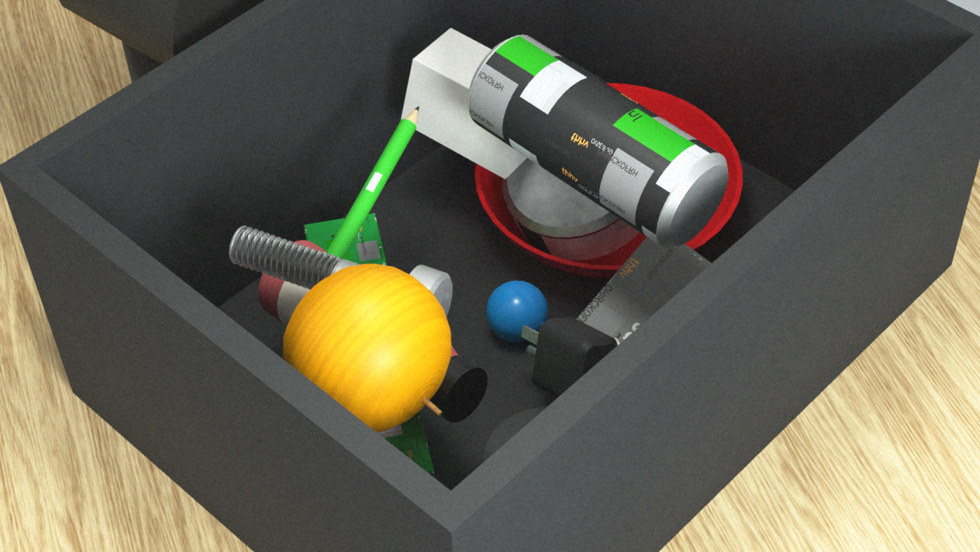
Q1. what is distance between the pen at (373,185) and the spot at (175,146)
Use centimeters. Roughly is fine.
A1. 10

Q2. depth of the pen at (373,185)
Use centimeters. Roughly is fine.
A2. 84

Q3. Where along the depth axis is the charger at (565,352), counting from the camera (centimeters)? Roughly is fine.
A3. 83

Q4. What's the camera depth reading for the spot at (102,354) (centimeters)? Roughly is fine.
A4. 82

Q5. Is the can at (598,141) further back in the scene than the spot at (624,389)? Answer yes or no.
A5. yes

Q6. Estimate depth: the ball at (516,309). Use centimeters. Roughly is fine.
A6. 89

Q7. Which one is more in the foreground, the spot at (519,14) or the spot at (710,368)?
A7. spot at (710,368)

